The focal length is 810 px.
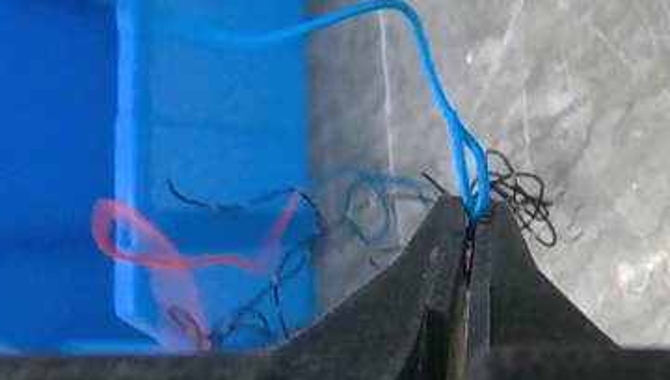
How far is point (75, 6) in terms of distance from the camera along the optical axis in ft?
1.595

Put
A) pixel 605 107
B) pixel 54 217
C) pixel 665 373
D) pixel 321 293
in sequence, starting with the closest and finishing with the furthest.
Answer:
pixel 665 373 < pixel 605 107 < pixel 321 293 < pixel 54 217

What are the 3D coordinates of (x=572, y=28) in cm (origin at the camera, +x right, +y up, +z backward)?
(10.2, 6.9, -33.4)

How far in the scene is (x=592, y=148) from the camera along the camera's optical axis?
0.328m

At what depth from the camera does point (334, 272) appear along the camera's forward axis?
0.420 m

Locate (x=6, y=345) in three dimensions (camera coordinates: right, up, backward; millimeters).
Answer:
(-158, -75, -450)

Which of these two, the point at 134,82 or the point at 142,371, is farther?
the point at 134,82

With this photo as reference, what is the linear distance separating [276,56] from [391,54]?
59mm

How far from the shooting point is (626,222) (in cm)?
31.8

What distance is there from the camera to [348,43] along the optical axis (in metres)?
0.416

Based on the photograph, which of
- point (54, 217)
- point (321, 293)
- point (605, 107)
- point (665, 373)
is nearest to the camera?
point (665, 373)

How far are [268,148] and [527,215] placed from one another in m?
0.134

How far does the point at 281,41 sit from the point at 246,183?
77 mm

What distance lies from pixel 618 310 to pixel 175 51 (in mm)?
218

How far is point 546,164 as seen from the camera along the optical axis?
342 millimetres

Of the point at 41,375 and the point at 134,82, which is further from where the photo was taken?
the point at 134,82

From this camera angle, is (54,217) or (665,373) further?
(54,217)

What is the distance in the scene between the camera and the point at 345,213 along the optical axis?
1.364 ft

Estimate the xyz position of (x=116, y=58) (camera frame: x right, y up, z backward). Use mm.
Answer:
(-124, 78, -503)

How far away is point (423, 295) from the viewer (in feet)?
0.321

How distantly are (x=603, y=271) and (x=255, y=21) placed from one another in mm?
206

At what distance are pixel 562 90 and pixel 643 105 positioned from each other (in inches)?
1.47

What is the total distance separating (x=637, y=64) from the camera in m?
0.314
